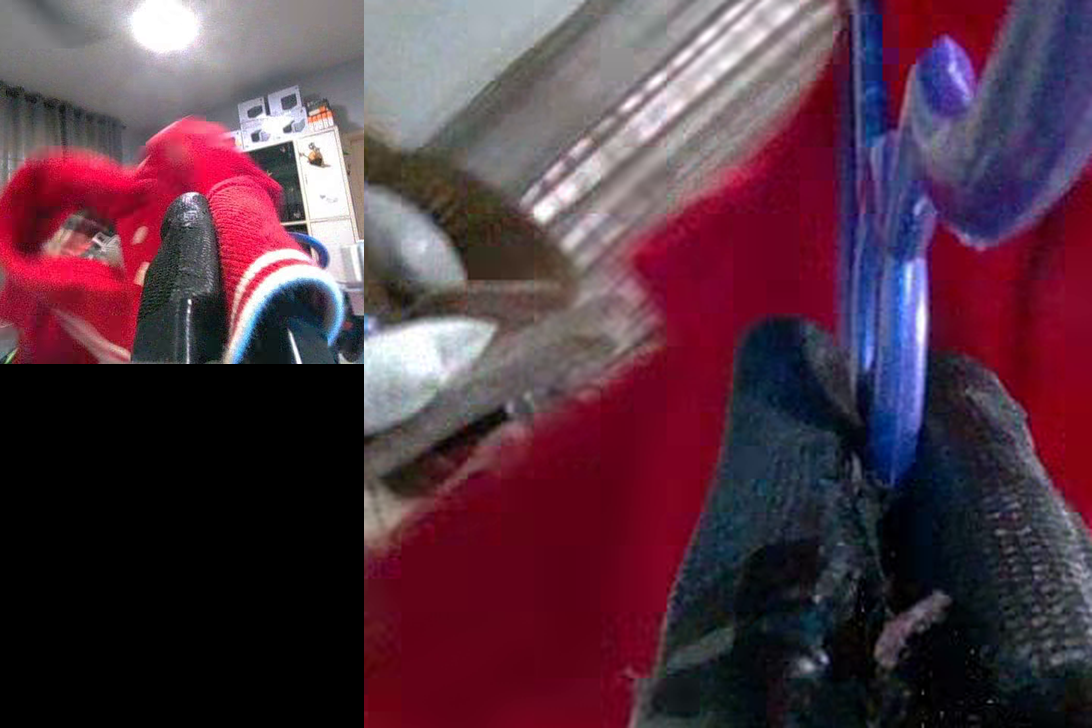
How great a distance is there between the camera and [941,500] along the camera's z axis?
0.066 meters

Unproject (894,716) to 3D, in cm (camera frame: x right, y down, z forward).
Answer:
(1.2, 2.5, 6.1)

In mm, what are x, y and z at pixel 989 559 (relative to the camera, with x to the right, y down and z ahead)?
(19, 14, 59)

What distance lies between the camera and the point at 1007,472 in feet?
0.216

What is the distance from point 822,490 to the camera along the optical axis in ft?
0.210

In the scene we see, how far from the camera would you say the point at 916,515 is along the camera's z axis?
68 millimetres

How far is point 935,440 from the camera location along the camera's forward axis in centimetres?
7.1

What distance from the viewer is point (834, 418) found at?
0.071m

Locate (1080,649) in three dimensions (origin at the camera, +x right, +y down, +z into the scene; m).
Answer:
(0.023, 0.018, 0.054)

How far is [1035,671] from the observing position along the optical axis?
2.10 inches

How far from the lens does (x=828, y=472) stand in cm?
6.6

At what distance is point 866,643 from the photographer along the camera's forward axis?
0.060 m
